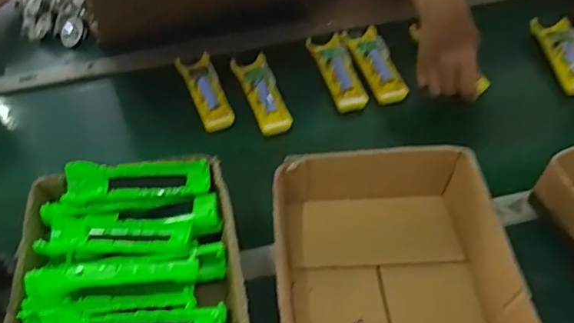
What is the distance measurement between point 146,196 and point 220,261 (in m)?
0.11

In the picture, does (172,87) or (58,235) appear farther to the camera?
(172,87)

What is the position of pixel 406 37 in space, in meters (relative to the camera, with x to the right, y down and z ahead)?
(0.194, -0.203, 0.907)

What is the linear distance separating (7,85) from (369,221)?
65.3 cm

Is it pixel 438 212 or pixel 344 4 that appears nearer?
pixel 438 212

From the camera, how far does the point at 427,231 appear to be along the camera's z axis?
24.97 inches

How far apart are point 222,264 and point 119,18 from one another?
1.581 feet

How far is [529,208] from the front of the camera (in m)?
0.67

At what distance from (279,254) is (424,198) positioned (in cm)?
22.8

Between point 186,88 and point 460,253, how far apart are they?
1.559 ft

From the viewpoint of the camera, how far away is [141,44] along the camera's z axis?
0.90 metres

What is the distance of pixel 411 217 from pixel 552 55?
42.5 cm

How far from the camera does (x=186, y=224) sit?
21.79 inches

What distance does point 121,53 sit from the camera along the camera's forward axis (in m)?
0.90

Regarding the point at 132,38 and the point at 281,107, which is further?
the point at 132,38

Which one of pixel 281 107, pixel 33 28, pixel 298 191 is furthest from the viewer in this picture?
pixel 33 28

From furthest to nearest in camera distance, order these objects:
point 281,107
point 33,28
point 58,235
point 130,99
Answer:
point 33,28, point 130,99, point 281,107, point 58,235

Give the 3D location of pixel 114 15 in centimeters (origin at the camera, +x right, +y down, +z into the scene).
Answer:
(-27.7, -23.3, 81.8)

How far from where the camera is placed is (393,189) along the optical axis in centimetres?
66.1

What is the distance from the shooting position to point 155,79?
820 millimetres

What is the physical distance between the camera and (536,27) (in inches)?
36.68

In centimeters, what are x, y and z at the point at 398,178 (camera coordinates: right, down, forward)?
(13.2, 2.1, 64.7)

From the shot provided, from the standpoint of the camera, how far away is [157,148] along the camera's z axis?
0.85 m
